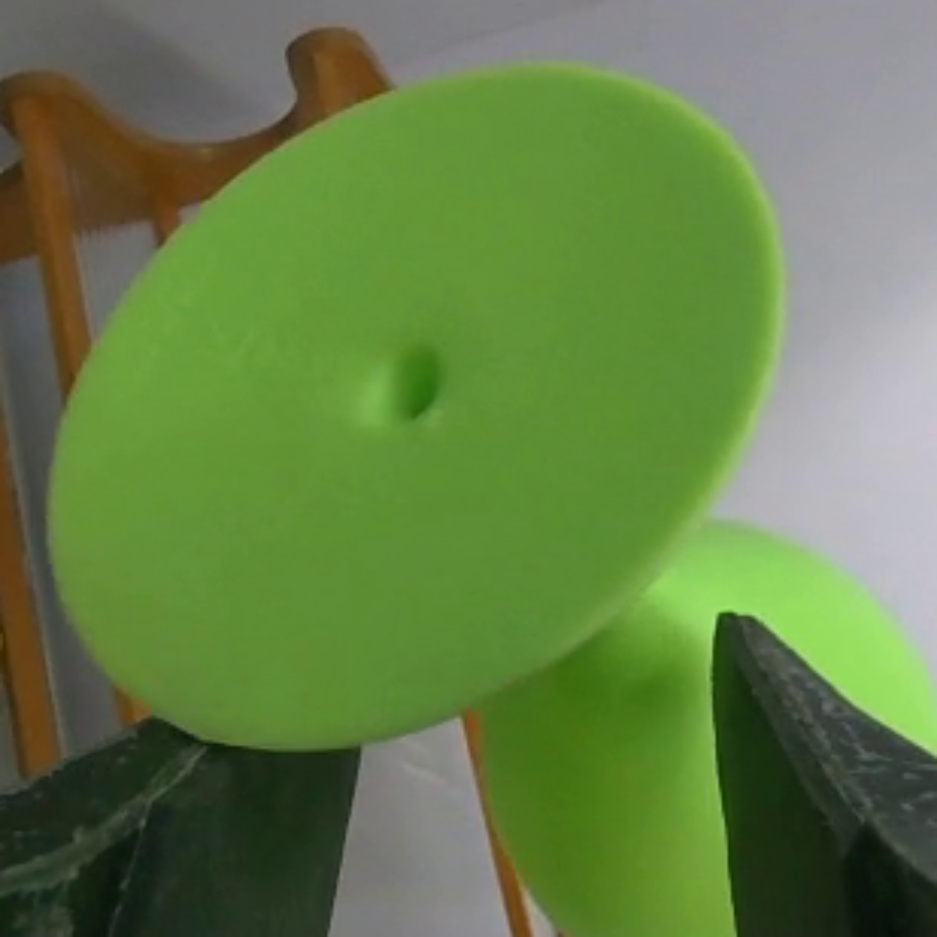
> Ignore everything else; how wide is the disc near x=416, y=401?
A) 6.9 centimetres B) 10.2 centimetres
A
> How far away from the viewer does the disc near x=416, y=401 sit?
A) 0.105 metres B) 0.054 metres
A
